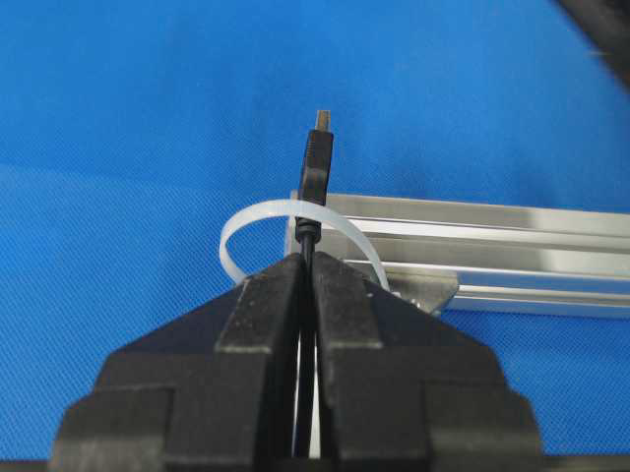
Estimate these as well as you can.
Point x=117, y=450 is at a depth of 73 millimeters.
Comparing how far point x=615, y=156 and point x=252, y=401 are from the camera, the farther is point x=615, y=156.
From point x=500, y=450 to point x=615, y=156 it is 257 millimeters.
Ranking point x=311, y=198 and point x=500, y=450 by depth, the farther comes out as point x=311, y=198.
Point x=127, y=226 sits 243 millimeters from the camera.
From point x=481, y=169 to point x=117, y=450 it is 236 millimeters.
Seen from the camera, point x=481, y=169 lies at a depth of 281 millimeters.
